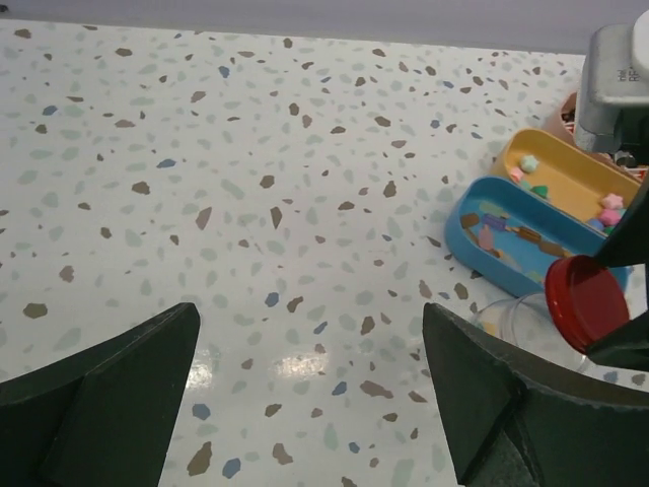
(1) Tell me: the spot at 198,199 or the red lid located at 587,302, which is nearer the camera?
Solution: the red lid located at 587,302
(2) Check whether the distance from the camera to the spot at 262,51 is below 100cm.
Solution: yep
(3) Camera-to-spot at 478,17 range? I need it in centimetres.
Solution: 58.2cm
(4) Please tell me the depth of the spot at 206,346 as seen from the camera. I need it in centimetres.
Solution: 35.4cm
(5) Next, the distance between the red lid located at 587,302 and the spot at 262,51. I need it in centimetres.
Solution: 47.8cm
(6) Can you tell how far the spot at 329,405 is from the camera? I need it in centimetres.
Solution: 34.9cm
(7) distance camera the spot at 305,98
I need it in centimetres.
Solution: 49.8cm
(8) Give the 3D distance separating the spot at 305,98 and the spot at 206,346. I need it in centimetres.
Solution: 32.1cm
